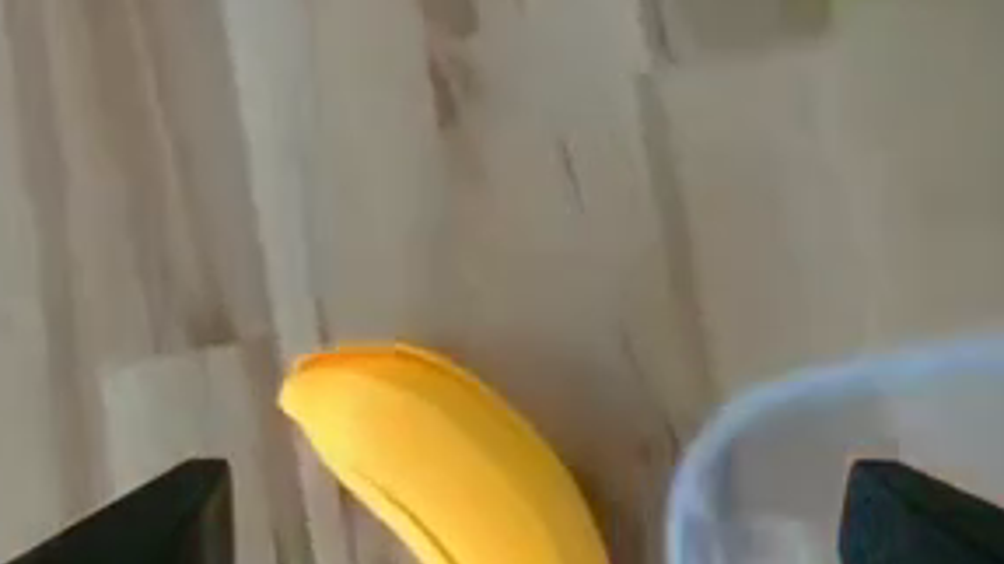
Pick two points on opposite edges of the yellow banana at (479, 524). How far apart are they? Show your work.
Physical size ≈ 3.3 cm
Edge pixels: (422, 561), (564, 472)
Size in pixels = √((564 - 422)² + (561 - 472)²) = 168 px
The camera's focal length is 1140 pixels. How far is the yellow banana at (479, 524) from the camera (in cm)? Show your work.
Depth = focal length × physical size / size in pixels = 1140 × 3.3 / 168 = 22.4 cm
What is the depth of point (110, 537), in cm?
8.6
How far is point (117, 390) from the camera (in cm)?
25.7
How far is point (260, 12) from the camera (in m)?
0.251
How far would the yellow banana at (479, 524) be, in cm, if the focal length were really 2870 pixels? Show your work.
Depth = focal length × physical size / size in pixels = 2870 × 3.3 / 168 = 56.4 cm
